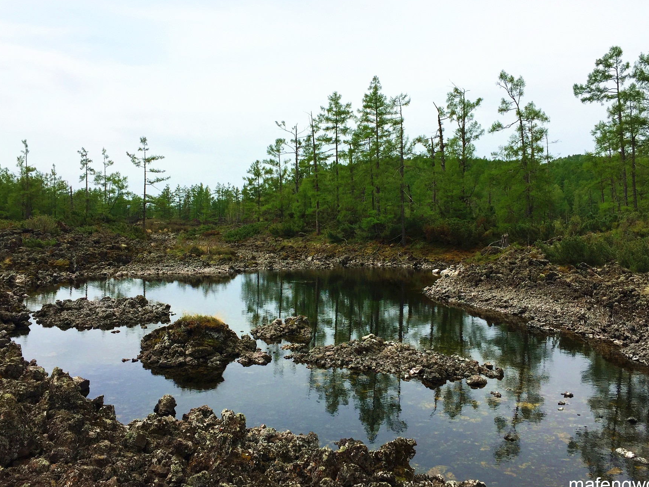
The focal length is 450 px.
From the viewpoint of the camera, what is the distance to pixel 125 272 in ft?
119

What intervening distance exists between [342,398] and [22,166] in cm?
7042

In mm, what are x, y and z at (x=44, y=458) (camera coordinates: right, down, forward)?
(-4322, 3315, 7085)

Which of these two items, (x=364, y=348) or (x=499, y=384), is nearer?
(x=499, y=384)

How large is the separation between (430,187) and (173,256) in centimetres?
2764

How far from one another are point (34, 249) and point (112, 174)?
43677 millimetres

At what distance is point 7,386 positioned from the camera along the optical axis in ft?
30.7

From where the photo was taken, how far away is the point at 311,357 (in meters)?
15.1

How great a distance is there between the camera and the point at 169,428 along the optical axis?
28.6 ft

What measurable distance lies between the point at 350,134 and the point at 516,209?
23.1 metres

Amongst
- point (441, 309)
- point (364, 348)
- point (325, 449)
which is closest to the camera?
point (325, 449)

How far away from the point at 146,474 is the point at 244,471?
145cm

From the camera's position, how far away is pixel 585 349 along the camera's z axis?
15641mm

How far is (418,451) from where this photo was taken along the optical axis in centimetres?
912

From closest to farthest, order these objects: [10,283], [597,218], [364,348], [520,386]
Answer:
1. [520,386]
2. [364,348]
3. [10,283]
4. [597,218]

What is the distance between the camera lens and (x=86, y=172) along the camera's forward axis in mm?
75615

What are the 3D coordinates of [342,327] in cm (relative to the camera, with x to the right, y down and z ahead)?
(80, 363, 1979)

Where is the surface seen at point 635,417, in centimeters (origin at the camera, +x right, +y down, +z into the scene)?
(697, 390, 1027)

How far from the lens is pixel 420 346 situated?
53.5ft

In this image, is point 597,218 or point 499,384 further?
point 597,218

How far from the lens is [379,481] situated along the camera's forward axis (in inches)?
271

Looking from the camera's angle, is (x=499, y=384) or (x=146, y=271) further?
(x=146, y=271)

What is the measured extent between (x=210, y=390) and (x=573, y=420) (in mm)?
9110
